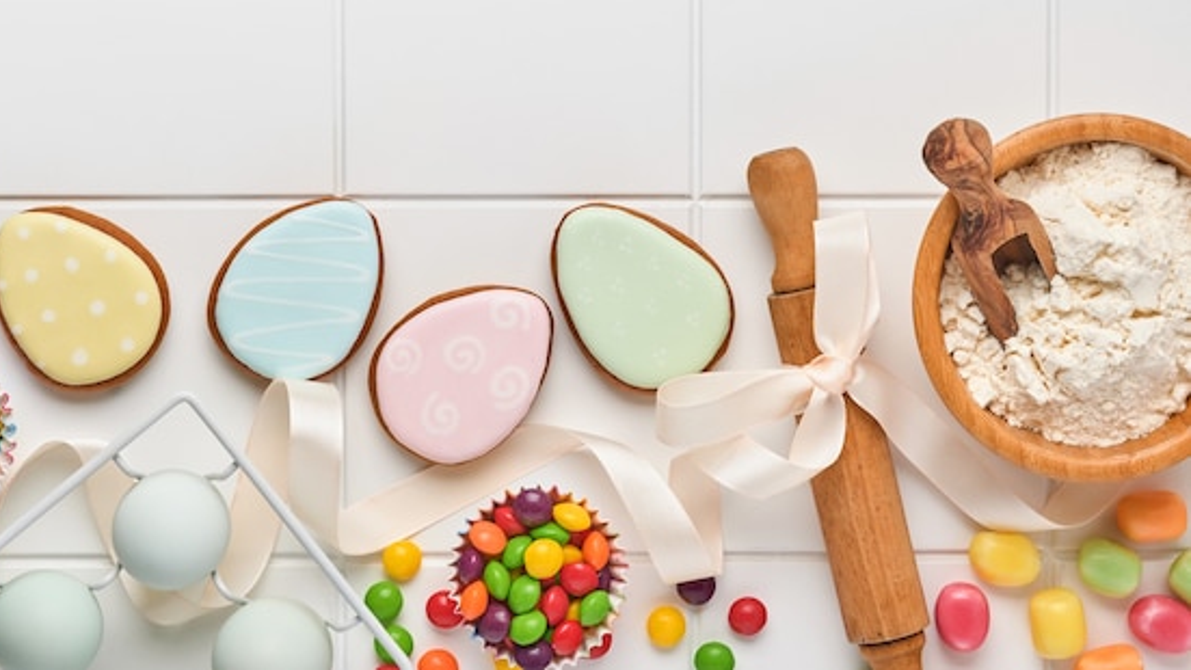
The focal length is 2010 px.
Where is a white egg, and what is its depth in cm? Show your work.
Pixel: (171, 530)
Edge pixels: (139, 580), (204, 478)
Size in pixels = √((204 - 139)² + (580 - 478)²) = 121 px
Physical size ≈ 4.4 cm
Distance = focal length · physical size / size in pixels = 2010 · 4.4 / 121 = 73.1 cm
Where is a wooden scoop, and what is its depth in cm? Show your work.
Pixel: (986, 219)
Edge pixels: (952, 119), (1016, 331)
Size in pixels = √((1016 - 952)² + (331 - 119)²) = 221 px
Physical size ≈ 8.1 cm
Distance = focal length · physical size / size in pixels = 2010 · 8.1 / 221 = 73.7 cm
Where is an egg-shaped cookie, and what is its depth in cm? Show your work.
Pixel: (461, 370)
Edge pixels: (392, 437), (541, 299)
Size in pixels = √((541 - 392)² + (437 - 299)²) = 203 px
Physical size ≈ 7.9 cm
Distance = focal length · physical size / size in pixels = 2010 · 7.9 / 203 = 78.2 cm
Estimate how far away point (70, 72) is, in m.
0.794
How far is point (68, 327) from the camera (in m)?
0.782
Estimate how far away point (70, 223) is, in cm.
78.3
